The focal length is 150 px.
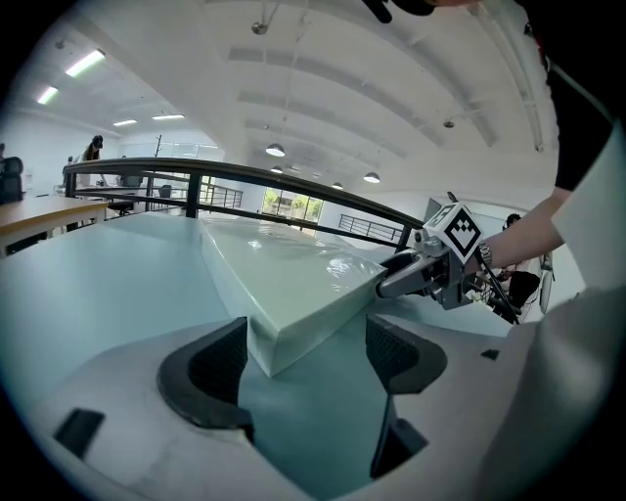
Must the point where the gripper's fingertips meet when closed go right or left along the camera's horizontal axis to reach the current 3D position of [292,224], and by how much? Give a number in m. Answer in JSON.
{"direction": "left", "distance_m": 0.111}

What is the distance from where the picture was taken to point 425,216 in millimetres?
4212

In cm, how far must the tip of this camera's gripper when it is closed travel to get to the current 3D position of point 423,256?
18.3

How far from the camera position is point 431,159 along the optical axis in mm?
3518

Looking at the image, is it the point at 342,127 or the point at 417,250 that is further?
the point at 342,127

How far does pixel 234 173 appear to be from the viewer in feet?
2.165

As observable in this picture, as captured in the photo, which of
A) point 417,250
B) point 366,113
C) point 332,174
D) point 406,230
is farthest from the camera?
point 332,174

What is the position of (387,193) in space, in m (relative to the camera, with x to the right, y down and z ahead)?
(3.172, -2.186, 5.528)

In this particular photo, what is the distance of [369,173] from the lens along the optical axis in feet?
14.398

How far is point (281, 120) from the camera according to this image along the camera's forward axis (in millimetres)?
3994

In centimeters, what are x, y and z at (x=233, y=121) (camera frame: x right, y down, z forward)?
(-238.5, -381.4, 341.8)

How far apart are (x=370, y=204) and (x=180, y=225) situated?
963 mm

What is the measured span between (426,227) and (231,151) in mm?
6048

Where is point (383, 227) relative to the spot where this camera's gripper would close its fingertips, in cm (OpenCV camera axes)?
(292.2, -79.9, 546.6)

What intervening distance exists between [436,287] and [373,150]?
6070mm

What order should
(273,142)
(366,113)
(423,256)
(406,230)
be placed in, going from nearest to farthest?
(423,256)
(406,230)
(366,113)
(273,142)

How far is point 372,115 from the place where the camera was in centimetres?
308.2

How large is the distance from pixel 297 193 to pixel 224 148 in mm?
4827

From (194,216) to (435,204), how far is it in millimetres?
6311

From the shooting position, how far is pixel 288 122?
4.053 metres

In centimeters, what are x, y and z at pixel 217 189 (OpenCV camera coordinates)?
(-314.8, -191.1, 432.2)

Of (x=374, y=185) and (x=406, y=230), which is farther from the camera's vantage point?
(x=374, y=185)

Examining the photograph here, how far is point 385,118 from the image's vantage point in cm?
300.2

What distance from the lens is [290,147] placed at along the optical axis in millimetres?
5579

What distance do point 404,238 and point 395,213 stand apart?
9.22 inches

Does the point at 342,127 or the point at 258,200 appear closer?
the point at 342,127
